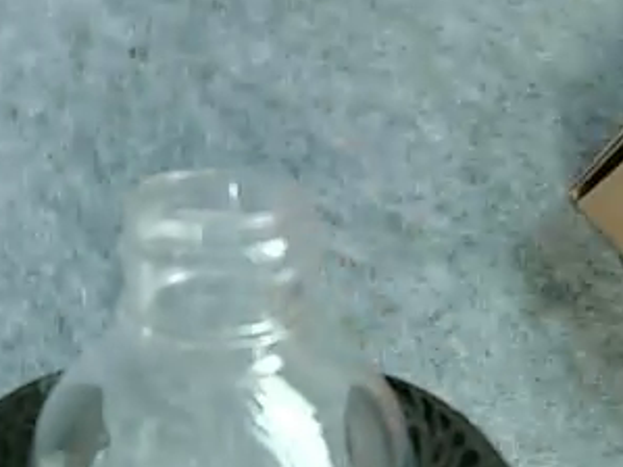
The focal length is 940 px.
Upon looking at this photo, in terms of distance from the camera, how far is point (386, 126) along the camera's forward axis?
23.5 cm

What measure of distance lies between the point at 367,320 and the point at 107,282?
0.061 meters

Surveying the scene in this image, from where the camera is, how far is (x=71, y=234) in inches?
8.51

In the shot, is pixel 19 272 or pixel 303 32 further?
pixel 303 32

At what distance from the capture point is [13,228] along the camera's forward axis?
0.705ft

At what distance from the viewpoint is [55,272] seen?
21.3 cm

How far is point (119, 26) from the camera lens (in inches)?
9.26

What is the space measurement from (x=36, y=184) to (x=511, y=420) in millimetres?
122

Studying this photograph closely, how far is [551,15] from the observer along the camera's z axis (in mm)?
250

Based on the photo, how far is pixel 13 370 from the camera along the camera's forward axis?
20.4 centimetres

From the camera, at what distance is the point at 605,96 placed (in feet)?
0.801

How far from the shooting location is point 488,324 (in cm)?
22.1

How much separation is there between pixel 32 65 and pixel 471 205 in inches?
4.46

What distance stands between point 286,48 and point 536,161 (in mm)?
68

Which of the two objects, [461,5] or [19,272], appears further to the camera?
[461,5]

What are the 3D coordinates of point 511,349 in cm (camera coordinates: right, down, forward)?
(4.6, 2.7, 22.0)

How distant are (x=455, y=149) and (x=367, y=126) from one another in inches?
0.88

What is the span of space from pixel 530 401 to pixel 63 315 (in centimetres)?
10.7

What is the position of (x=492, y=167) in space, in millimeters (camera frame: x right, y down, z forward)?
(45, -16, 234)

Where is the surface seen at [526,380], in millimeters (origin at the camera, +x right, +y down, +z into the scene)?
(49, 33, 218)
